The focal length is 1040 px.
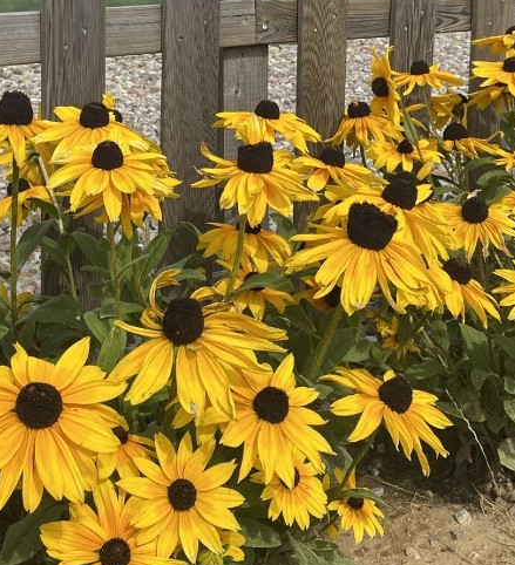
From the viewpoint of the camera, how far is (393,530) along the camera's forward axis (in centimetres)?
274

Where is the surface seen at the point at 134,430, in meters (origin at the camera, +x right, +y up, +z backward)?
(-0.25, -0.30, -2.13)

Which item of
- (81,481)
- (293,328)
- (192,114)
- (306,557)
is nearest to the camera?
(81,481)

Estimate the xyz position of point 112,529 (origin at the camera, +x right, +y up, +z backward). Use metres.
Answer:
(-0.26, -0.43, -1.86)

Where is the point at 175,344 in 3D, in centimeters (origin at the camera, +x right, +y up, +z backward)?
(-14, -10, -176)

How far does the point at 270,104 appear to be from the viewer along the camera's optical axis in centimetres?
253

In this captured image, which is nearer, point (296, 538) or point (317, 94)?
point (296, 538)

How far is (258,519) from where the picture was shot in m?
2.22

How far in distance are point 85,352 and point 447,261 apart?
1063mm

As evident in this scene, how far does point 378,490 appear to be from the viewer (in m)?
2.88

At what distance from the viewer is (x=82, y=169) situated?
6.46 feet

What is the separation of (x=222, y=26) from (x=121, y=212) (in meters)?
1.20

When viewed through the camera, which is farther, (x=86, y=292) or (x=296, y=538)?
(x=86, y=292)

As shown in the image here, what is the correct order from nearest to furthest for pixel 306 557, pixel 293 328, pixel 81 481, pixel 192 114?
1. pixel 81 481
2. pixel 306 557
3. pixel 293 328
4. pixel 192 114

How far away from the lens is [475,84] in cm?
400

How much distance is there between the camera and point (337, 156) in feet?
8.49

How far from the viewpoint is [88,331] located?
7.73ft

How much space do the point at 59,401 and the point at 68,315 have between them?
710 mm

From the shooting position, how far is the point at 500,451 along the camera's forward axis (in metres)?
2.77

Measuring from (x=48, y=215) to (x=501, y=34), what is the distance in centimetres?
216

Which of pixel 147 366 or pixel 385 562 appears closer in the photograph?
pixel 147 366

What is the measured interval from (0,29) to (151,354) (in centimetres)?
140

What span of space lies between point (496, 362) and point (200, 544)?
40.9 inches
